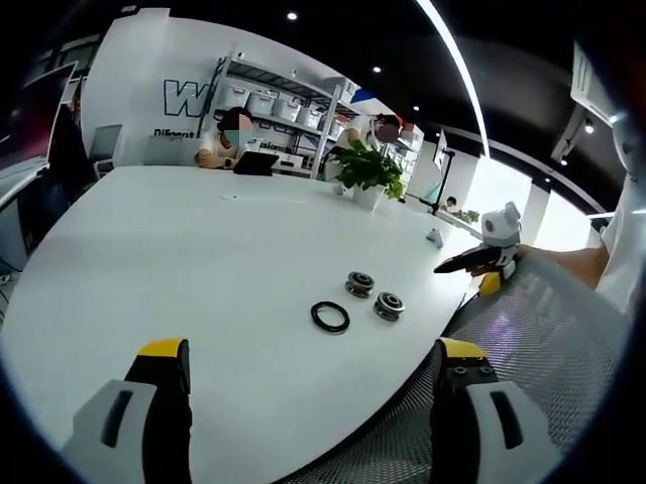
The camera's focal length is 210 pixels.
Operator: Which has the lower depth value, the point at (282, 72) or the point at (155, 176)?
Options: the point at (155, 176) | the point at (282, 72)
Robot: the point at (155, 176)
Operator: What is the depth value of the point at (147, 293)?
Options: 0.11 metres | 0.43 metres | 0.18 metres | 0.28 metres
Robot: 0.18 metres
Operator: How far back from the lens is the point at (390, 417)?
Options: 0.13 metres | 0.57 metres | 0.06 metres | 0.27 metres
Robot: 0.13 metres
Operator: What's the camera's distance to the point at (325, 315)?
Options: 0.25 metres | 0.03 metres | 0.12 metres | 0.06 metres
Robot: 0.25 metres
